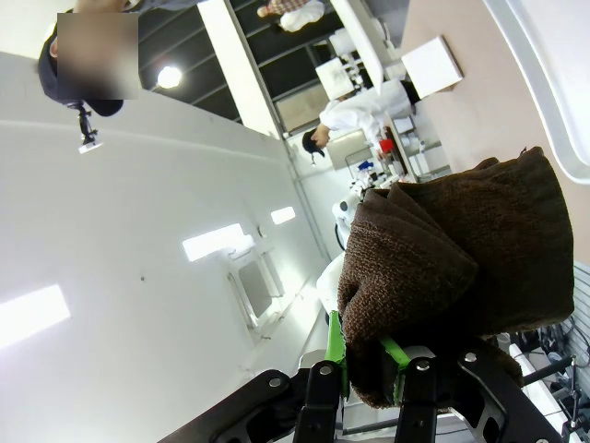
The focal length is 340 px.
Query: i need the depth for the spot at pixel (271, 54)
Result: About 21.2ft
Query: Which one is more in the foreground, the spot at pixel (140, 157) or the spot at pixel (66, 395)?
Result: The spot at pixel (66, 395)
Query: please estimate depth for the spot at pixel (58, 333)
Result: About 4.4ft
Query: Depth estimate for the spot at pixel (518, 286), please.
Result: About 0.4ft
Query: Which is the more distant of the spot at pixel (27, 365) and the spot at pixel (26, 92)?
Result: The spot at pixel (26, 92)
